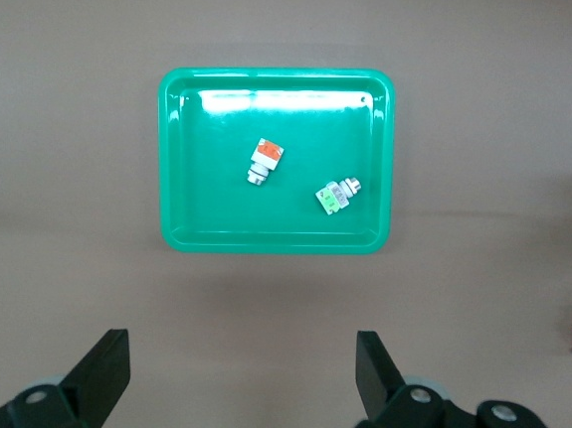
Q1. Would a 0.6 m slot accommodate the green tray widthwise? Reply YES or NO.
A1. YES

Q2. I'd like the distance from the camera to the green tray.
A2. 0.568 m

